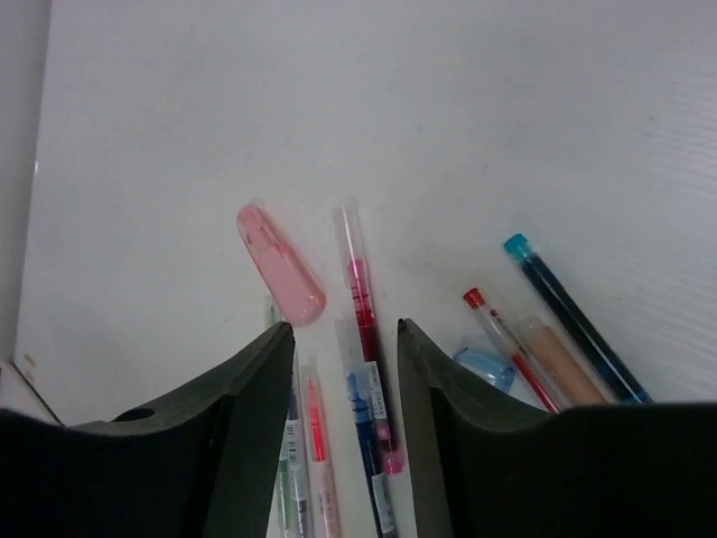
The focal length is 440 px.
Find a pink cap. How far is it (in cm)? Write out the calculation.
Position in the image: (281, 263)
Endpoints: (261, 274), (298, 253)
Size in pixels = sqrt((298 - 261)^2 + (274 - 253)^2) = 43 px
Physical size ≈ 2.6 cm
Distance from the camera = focal length * physical size / size in pixels = 440 * 2.6 / 43 = 26.6 cm
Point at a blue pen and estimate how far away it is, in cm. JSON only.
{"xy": [365, 418], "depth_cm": 23.5}
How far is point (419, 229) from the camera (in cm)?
21.6
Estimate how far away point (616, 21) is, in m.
0.17
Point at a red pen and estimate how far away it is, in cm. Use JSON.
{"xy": [361, 281], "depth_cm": 23.4}
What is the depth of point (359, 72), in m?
0.23
